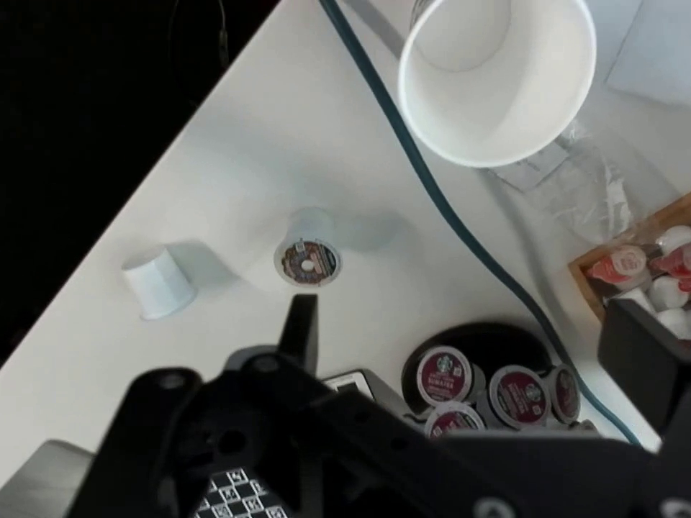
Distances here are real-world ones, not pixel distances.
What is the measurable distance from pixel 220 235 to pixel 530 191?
0.815 feet

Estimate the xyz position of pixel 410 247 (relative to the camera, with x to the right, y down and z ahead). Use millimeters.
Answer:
(54, -9, 438)

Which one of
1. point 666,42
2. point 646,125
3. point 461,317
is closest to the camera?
point 666,42

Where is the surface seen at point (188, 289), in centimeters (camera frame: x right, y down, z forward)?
(-13.2, 2.6, 45.0)

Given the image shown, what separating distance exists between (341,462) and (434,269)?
375 mm

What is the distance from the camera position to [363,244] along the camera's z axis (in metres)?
0.437

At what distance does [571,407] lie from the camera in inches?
17.57

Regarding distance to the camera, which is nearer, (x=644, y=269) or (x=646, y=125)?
(x=646, y=125)

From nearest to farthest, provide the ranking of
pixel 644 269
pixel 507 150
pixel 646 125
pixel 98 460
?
pixel 98 460 → pixel 507 150 → pixel 646 125 → pixel 644 269

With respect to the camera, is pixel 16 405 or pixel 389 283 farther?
pixel 16 405

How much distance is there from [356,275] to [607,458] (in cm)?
37.0

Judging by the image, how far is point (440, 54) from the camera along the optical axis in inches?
13.36

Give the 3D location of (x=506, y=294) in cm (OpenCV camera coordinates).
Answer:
(14.3, 3.2, 46.6)

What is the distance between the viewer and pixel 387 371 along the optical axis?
1.733 ft

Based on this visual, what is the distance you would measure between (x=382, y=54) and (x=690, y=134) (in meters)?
0.229

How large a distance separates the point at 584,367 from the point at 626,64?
0.294m

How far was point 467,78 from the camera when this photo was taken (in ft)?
1.110

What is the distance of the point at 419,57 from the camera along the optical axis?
1.103 feet

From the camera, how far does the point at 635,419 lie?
553 mm

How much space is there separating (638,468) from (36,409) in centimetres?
64.5

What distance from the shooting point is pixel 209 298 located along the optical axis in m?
0.478

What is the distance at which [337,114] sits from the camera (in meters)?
0.370

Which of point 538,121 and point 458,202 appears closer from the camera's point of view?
point 538,121
